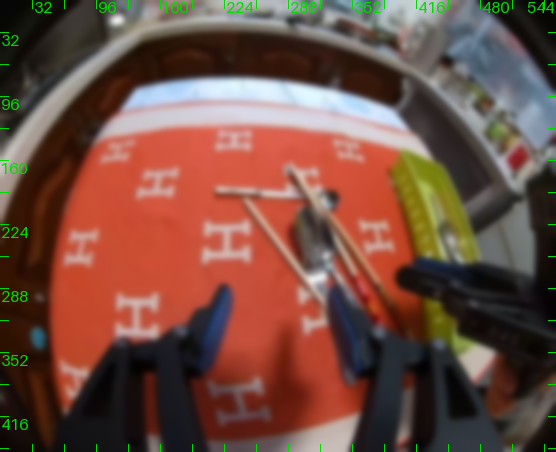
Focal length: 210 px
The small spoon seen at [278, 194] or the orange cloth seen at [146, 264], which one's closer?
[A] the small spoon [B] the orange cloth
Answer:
B
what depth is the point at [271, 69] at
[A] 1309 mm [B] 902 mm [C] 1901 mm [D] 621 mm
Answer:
D
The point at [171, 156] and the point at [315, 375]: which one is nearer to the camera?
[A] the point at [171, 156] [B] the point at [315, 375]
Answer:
B
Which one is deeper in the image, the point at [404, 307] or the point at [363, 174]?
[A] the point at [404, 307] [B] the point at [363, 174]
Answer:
B
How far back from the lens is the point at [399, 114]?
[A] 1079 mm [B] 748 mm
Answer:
B
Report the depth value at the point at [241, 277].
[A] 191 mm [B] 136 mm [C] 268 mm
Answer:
A
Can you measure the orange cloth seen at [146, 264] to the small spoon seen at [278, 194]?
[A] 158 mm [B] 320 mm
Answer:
A
